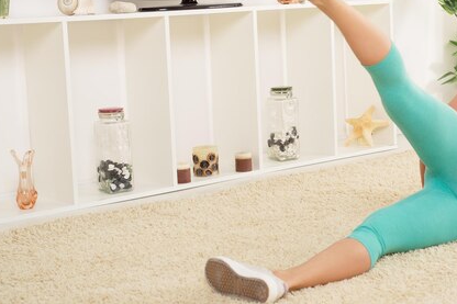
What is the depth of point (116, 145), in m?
3.260
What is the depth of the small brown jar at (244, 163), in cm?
358.8
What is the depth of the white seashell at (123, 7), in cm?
333.2
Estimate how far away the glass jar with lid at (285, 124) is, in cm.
377.0
